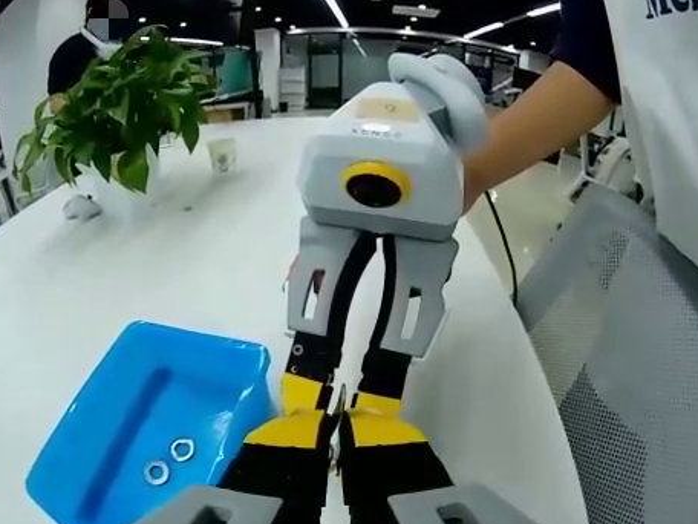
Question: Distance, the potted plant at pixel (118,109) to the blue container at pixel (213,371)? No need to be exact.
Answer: 39 centimeters

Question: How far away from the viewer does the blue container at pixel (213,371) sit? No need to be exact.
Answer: 22 centimeters

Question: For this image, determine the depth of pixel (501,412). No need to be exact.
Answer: 22 centimeters

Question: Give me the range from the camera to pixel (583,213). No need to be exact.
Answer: 27 centimeters

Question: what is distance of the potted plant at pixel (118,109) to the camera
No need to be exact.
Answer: 33 centimeters

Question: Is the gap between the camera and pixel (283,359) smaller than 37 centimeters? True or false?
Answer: true

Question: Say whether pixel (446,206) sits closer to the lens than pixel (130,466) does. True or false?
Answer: true

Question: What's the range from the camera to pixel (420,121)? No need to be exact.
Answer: 12 centimeters

